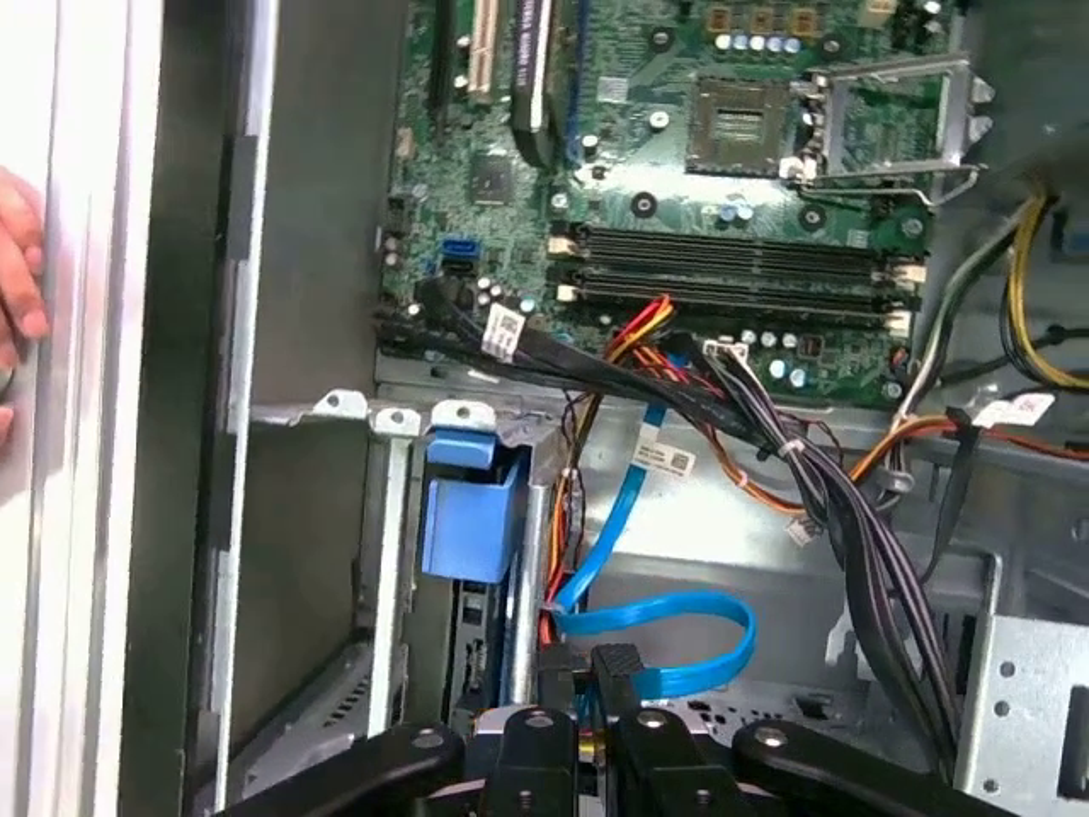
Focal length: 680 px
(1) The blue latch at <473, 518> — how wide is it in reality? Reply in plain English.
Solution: I'd put it at 27 mm.
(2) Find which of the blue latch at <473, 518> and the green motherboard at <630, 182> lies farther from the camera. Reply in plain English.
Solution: The more distant is the green motherboard.
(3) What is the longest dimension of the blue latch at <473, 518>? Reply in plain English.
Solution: around 40 mm
